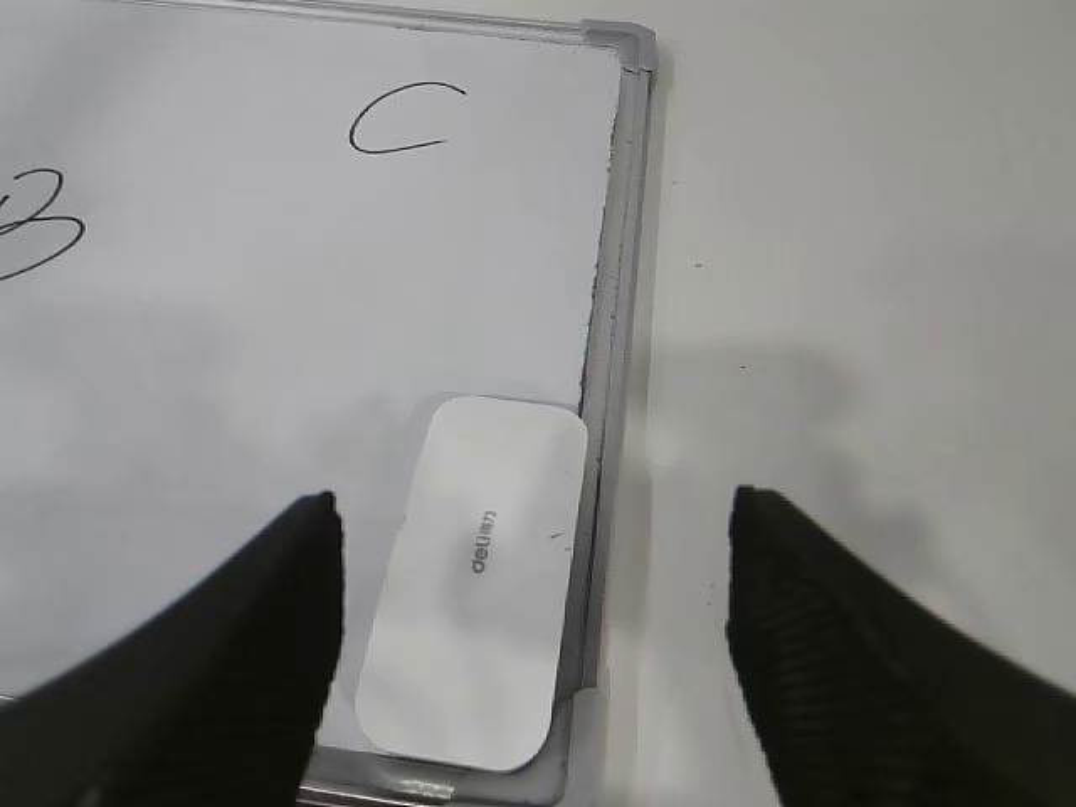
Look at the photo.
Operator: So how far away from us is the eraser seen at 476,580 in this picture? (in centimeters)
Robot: 28.2cm.
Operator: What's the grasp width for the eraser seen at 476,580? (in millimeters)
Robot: 62mm.
